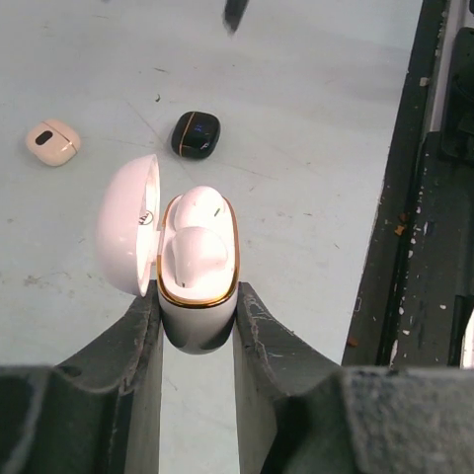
Any idea how wide the small white earbud at (199, 251) is? I need it in centimetres.
Answer: 1.4 cm
What's the z-distance of the small white earbud at (199, 251) from the camera? I need it in centimetres.
Answer: 11.2 cm
